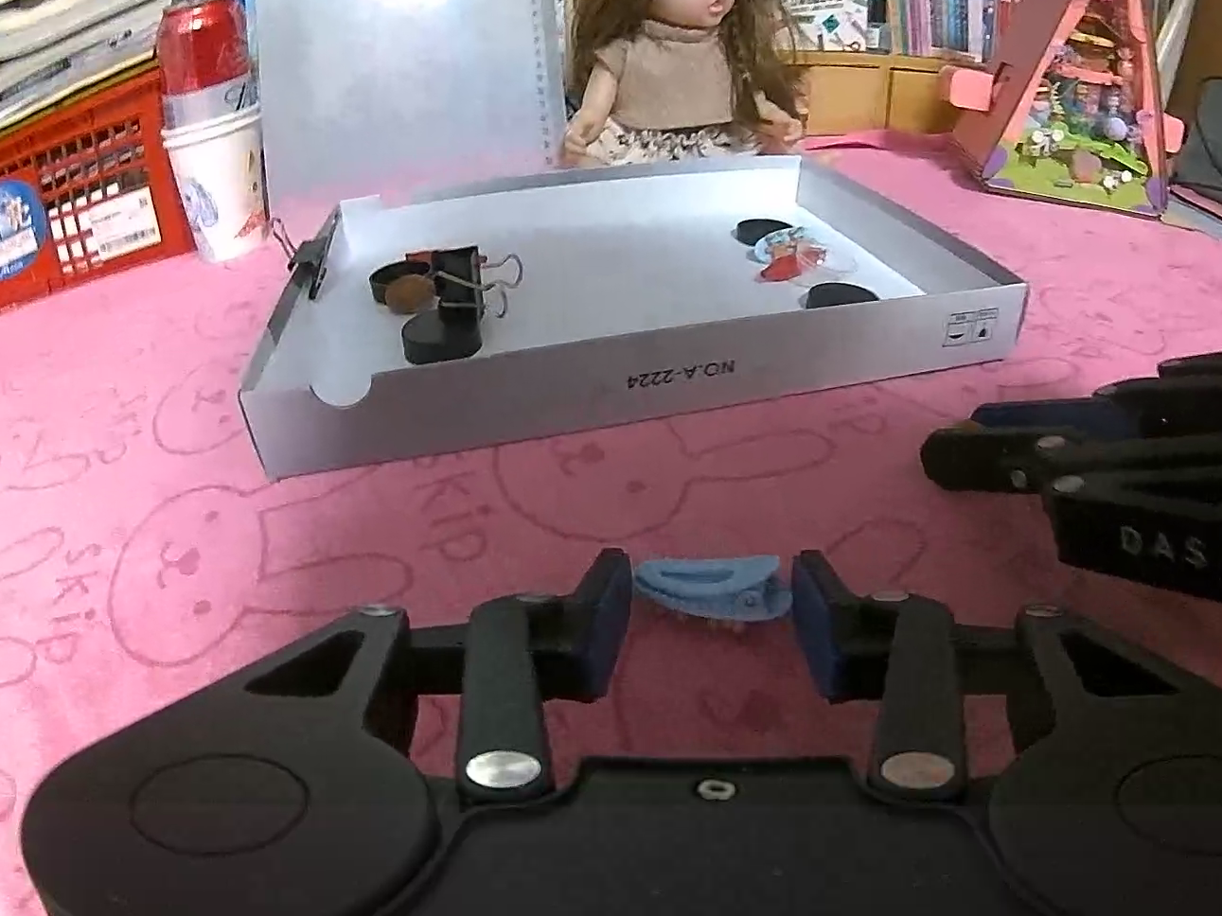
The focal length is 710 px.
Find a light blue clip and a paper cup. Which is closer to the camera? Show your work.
Light blue clip: at (737, 590), depth ≈ 16.0 cm
Paper cup: at (217, 159), depth ≈ 35.9 cm
Depths: 16.0 < 35.9
Answer: light blue clip
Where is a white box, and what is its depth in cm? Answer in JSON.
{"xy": [611, 266], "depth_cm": 35.6}
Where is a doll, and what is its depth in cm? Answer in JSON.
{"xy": [680, 69], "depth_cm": 48.8}
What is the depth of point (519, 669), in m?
0.078
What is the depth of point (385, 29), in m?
0.414
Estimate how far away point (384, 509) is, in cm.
19.9
